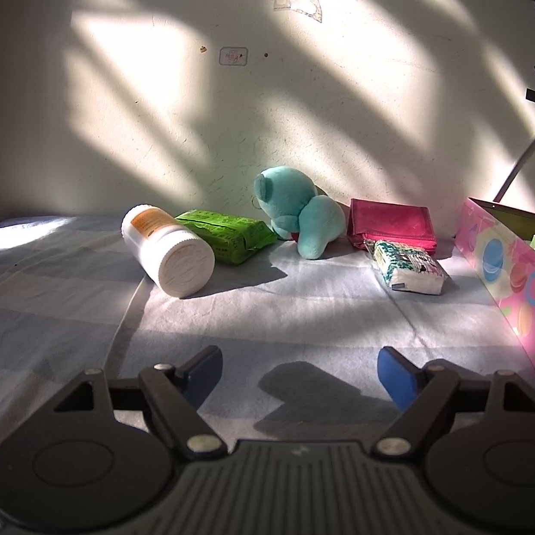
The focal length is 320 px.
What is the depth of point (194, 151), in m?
0.374
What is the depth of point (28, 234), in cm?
32.7
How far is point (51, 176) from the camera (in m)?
0.364
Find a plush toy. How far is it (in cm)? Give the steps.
Location: (290, 199)
Endpoints: (259, 174), (332, 240)
Apparent span = sqrt((332 - 259)^2 + (240 - 174)^2) = 98 px
Actual span ≈ 10.3 cm
Depth = focal length * actual span / apparent span = 320 * 10.3 / 98 = 33.6 cm
